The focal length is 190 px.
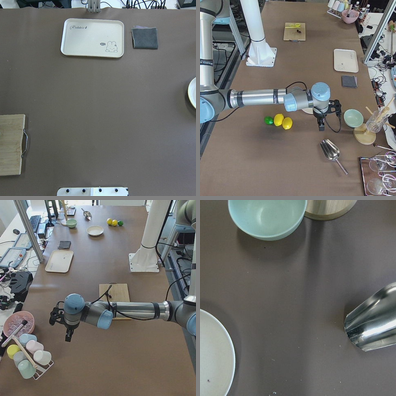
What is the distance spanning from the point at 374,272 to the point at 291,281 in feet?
0.520

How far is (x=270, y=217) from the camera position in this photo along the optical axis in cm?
37.0

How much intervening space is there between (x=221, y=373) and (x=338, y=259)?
0.986 ft

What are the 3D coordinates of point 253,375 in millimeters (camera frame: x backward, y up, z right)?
(-350, -141, -80)

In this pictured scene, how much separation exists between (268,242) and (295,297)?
0.397ft

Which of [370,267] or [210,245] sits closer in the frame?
[370,267]

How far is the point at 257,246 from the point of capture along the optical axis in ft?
1.236

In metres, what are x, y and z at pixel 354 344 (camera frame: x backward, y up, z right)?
(-0.338, -0.085, 0.102)

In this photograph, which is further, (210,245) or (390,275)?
(210,245)

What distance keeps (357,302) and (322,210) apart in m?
0.188

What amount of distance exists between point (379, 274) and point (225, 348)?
1.040 ft

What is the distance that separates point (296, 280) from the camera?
1.187ft

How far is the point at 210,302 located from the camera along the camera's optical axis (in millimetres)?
373

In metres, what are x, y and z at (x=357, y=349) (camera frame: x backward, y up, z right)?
(-0.337, -0.094, 0.109)

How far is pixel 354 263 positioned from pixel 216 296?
0.889ft

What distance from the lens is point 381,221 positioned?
1.176 ft

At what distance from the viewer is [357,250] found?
0.357m

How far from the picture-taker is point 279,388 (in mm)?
343

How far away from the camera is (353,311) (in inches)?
12.88

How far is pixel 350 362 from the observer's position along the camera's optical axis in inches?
13.21

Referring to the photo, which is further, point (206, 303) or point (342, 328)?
point (206, 303)
